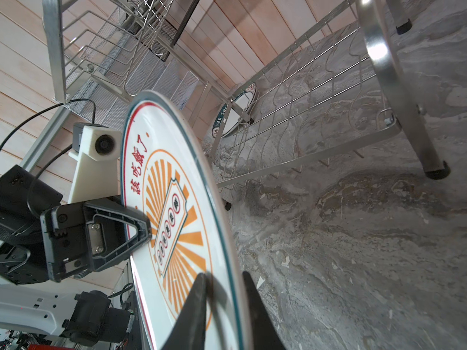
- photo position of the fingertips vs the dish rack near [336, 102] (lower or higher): Lower.
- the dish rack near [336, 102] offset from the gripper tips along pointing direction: 28.1 centimeters.
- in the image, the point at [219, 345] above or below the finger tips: Below.
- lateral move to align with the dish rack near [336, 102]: 18.4 centimeters to the right.
